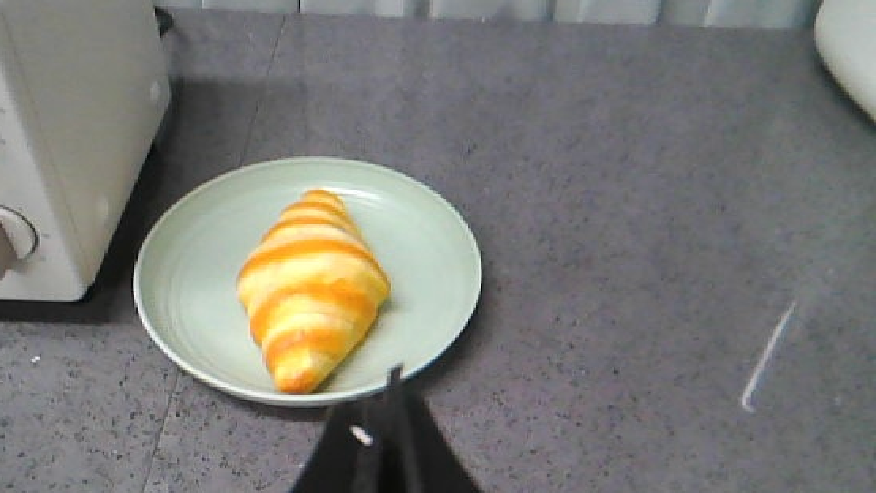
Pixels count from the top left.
**Side of the plate seen at (196, 248) with respect to the end effector: left or right? Reply in plain English.**
Confirmed: left.

**The bread seen at (312, 285) closer than 20 centimeters to the fingertips? Return a boolean.**
false

**Quick check: fingertips to the plate seen at (196, 248), along the approach axis, how far (cm)? Reply in plain English.**
Approximately 34.5 centimeters.

